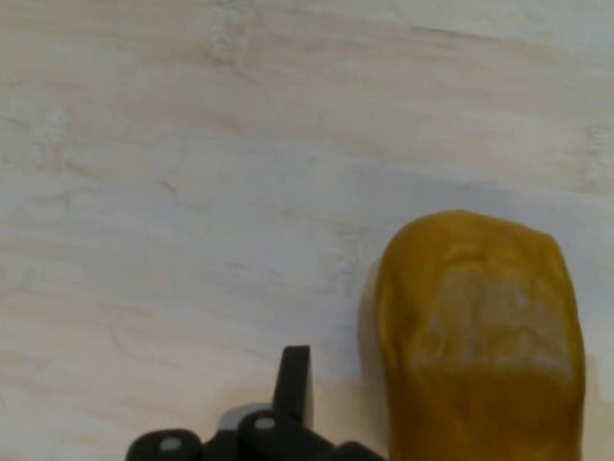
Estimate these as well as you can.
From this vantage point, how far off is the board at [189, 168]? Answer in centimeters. about 27.2 centimeters
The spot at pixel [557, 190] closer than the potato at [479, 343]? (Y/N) N
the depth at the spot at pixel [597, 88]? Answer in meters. about 0.258 meters
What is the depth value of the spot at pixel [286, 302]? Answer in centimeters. about 25.7 centimeters
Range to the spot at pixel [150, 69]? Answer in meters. about 0.282 meters
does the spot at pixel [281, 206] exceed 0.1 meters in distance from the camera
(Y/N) Y
